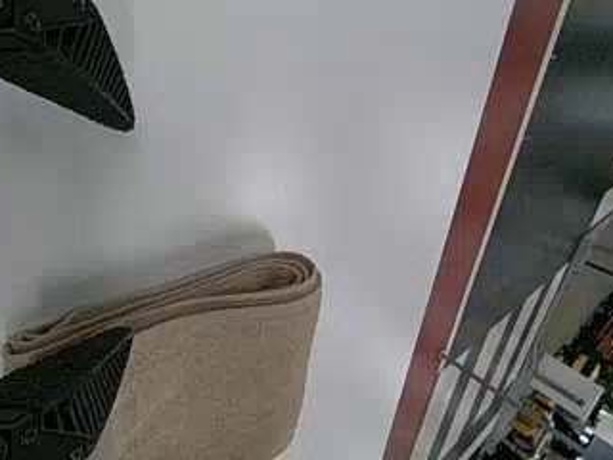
(1) For this image, is the camera closer to pixel x=564, y=246 or not, when compared with pixel x=154, y=380?
Solution: no
(2) For this image, is the camera closer to pixel x=544, y=207 or not, when compared with pixel x=129, y=123?
Solution: no
(3) For this image, is the camera closer to pixel x=608, y=183 or not, when compared with pixel x=592, y=43?
Solution: no
(4) Estimate depth: pixel x=596, y=98. Answer in metres.
Solution: 3.61
